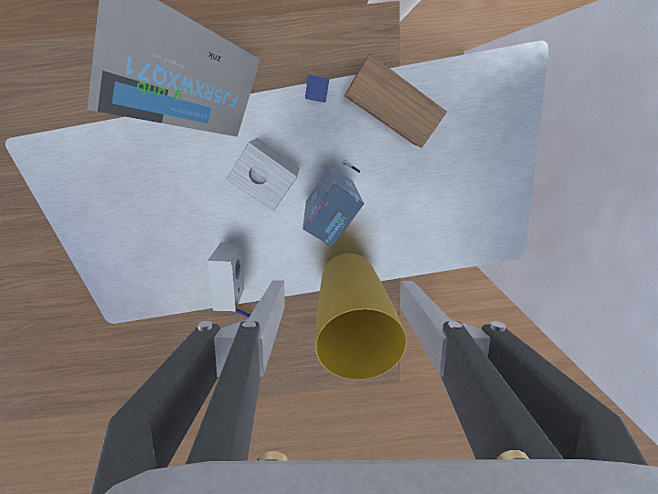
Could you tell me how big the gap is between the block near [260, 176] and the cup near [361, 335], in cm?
11.2 cm
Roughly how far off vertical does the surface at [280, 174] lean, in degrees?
90 degrees
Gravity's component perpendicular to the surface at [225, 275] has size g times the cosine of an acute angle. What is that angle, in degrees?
0 degrees
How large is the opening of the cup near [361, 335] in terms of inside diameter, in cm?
9.7 cm
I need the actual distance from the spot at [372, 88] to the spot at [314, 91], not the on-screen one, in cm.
6.4 cm
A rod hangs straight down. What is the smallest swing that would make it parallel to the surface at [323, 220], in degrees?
90 degrees
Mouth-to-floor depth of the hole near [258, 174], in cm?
1.1 cm
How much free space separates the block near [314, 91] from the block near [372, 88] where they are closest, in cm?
2.0 cm
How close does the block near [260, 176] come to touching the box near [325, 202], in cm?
3.0 cm
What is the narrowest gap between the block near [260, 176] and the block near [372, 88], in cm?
10.1 cm
